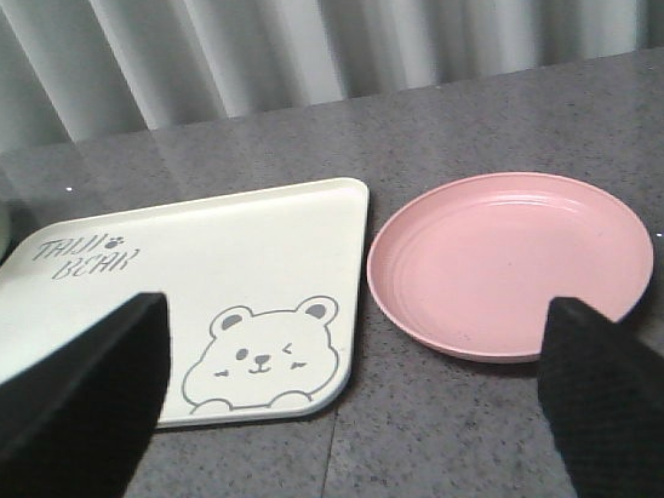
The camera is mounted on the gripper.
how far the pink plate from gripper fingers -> 13.6in, roughly.
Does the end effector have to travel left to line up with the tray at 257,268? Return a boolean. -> True
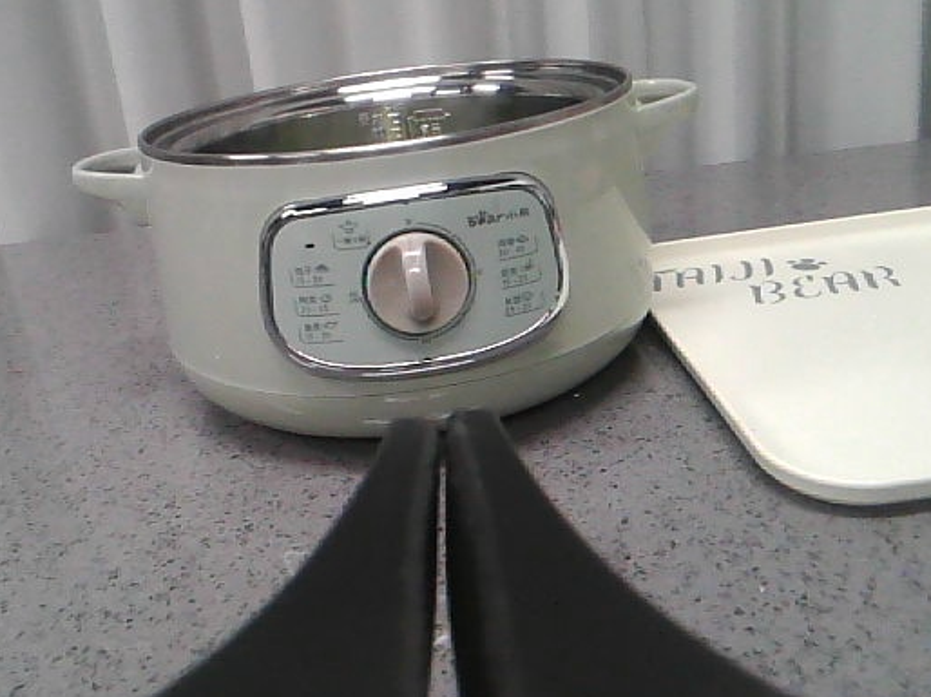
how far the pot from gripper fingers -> 8.2in, roughly.
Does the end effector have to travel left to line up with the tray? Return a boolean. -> False
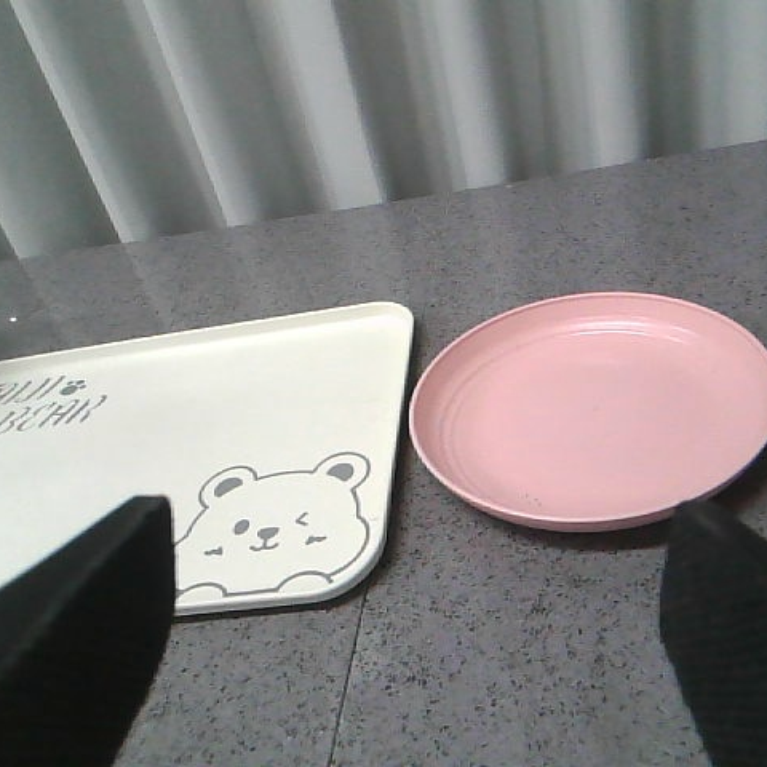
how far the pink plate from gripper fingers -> 13.4in, roughly.
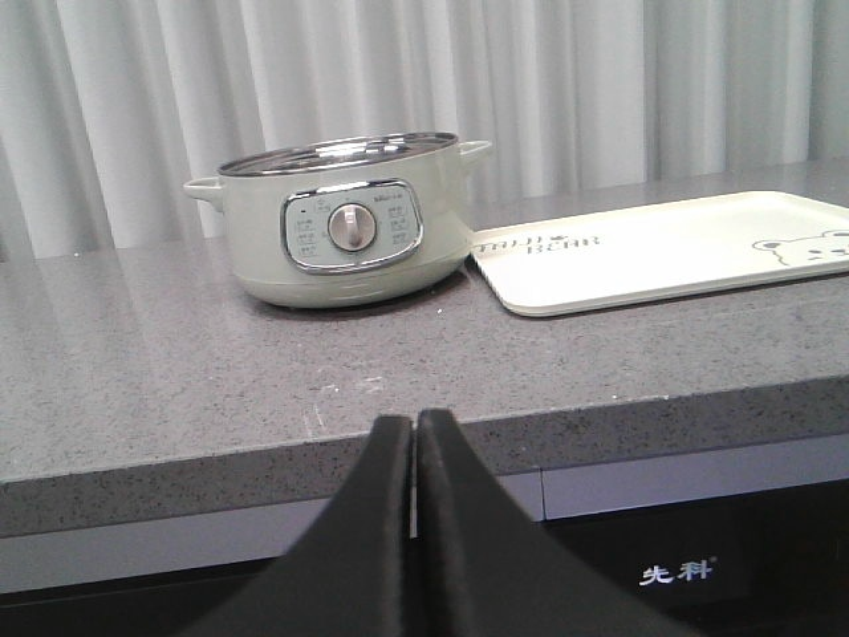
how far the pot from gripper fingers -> 16.9in, roughly.
